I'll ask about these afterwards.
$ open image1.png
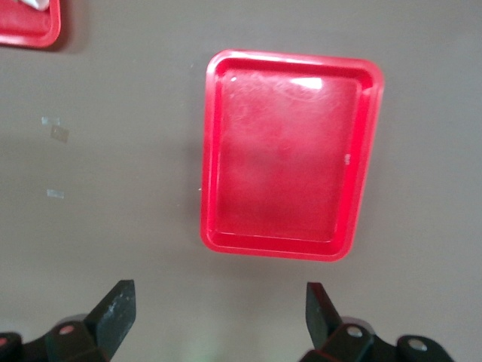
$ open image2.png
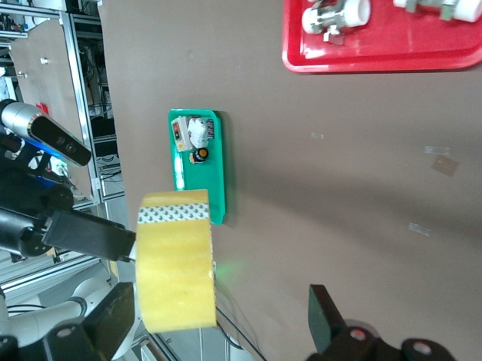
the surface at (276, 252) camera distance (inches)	30
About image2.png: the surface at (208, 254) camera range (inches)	8
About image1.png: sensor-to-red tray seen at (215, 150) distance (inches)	19
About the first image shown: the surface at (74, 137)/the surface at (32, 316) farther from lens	surface at (32, 316)
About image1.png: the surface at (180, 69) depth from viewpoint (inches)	18
